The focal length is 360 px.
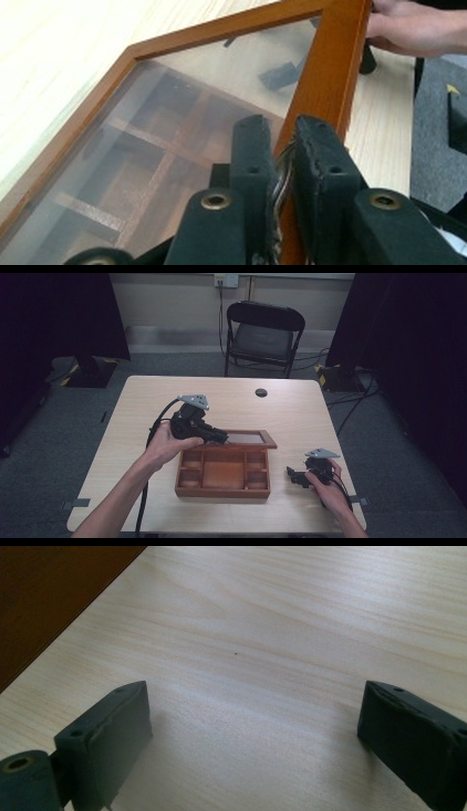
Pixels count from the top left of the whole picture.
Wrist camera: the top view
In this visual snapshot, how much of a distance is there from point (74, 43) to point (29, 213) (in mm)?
197

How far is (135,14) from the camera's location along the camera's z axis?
401 mm

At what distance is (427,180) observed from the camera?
1.329m

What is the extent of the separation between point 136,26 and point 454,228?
20.17 inches

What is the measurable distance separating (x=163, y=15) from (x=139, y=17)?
0.086 ft

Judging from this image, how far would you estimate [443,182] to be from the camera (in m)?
1.347

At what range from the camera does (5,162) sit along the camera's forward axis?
0.283 metres

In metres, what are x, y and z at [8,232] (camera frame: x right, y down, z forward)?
(-0.135, 0.061, 0.219)

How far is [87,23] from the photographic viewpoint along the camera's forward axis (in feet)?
1.238

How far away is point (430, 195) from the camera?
4.249 feet

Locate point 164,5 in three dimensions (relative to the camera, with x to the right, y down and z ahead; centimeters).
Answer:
(-8.1, -15.0, 42.0)

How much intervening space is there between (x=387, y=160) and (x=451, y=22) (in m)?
0.154

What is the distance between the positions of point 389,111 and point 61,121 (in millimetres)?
347

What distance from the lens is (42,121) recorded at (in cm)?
30.8

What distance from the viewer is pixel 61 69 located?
34.0 centimetres

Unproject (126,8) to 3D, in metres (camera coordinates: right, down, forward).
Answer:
(-0.120, -0.140, 0.402)

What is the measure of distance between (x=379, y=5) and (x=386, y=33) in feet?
0.121

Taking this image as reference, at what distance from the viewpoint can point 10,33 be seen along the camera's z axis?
34.7 cm
